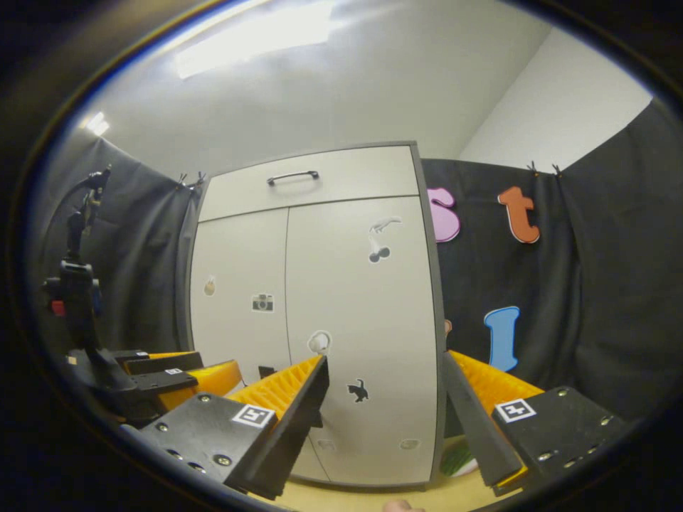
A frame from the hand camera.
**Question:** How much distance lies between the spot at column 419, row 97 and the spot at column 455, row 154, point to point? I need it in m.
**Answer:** ~0.945m

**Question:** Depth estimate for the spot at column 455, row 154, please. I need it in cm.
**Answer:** ~201.9cm

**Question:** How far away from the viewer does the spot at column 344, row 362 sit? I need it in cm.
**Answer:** ~34.2cm

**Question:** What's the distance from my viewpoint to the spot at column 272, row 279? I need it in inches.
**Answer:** ~15.9in

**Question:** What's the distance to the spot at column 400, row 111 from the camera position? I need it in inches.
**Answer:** ~60.6in

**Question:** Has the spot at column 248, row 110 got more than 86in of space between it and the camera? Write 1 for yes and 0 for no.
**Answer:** 0

